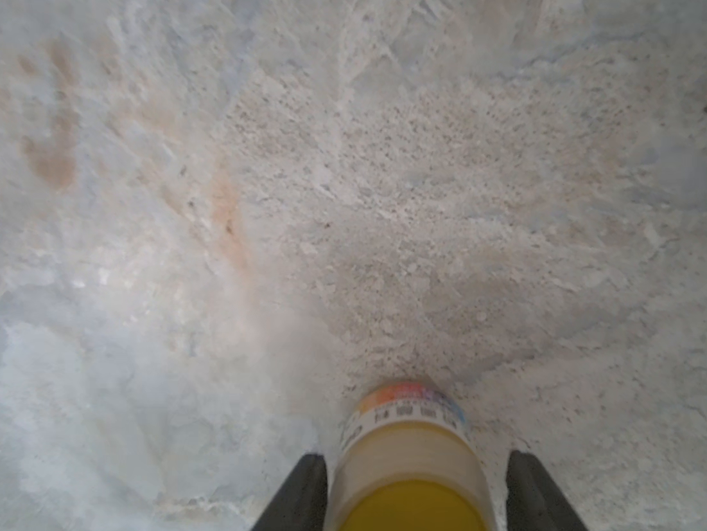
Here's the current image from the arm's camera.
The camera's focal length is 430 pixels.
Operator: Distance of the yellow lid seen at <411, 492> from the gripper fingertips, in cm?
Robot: 1.8 cm.
